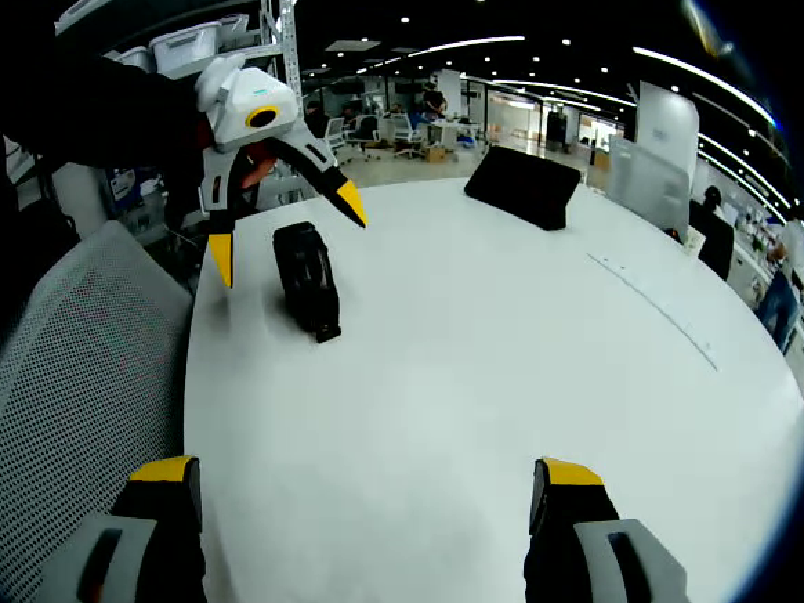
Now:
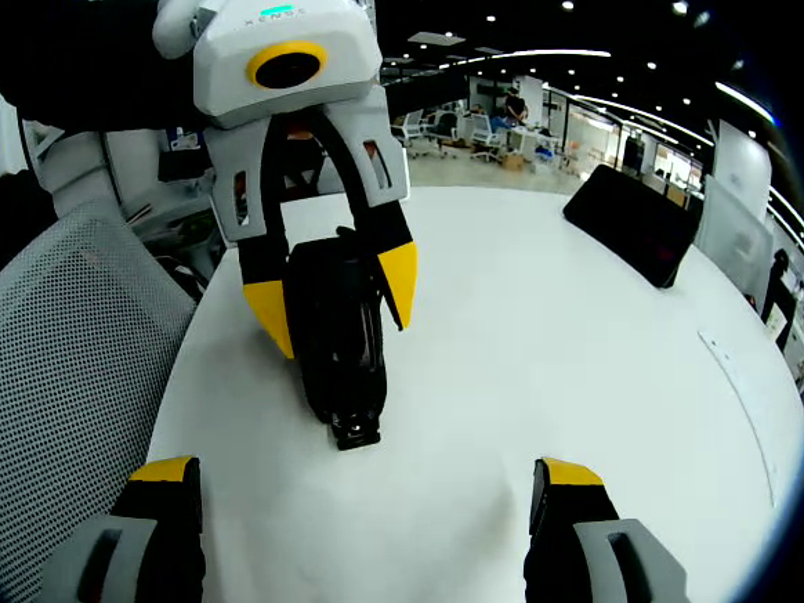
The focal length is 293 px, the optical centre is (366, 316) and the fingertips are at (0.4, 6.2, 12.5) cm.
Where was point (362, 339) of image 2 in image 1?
[320, 267]
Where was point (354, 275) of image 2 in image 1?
[310, 237]
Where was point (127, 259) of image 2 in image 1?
[142, 267]
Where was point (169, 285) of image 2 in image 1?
[172, 289]
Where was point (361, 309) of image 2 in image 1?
[318, 251]
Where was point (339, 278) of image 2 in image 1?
[302, 239]
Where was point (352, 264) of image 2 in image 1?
[308, 232]
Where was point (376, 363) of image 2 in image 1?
[330, 285]
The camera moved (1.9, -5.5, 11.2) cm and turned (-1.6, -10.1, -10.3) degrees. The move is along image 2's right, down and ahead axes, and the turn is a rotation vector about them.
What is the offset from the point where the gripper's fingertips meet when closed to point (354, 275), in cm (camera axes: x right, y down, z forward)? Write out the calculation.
Match in image 1: (310, 237)
Lens distortion: too large to triangulate
Depth by eye ≈ 13.3 cm
Right of the camera = (x - centre x) * depth / focal length = (354 - 366) * 13.3 / 293 = -0.5 cm
Down from the camera = (y - centre y) * depth / focal length = (275 - 316) * 13.3 / 293 = -1.9 cm
From the fingertips = (right, down, depth) - fingertips = (-0.5, -1.9, 13.3) - (0.4, 6.2, 12.5) = (-0.9, -8.1, 0.8) cm
Is that point where the fingertips would close? no
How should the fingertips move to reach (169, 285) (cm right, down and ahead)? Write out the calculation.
Match in image 1: (172, 289)
Lens distortion: significant, but it mostly cancels in the depth
Corrected for the turn = (172, 289) rotated by (1.6, 10.1, 10.3) degrees = (246, 257)
Shift in x = 246 - 169 = 77 px
Pixels from centre = 246 - 366 = -120 px
Depth = (focal length * move right - pixels from centre * move ahead) / shift = (293 * 1.9 - (-120) * 11.2) / 77 = (556.7 - (-1344)) / 77 = 1900.7 / 77 = 24.7 cm
Right of the camera ≈ -20.0 cm
Down from the camera ≈ -3.1 cm
From the fingertips = (right, down, depth) - fingertips = (-20.0, -3.1, 24.7) - (0.4, 6.2, 12.5) = (-20.4, -9.3, 12.2) cm
Is that point where the fingertips would close? no
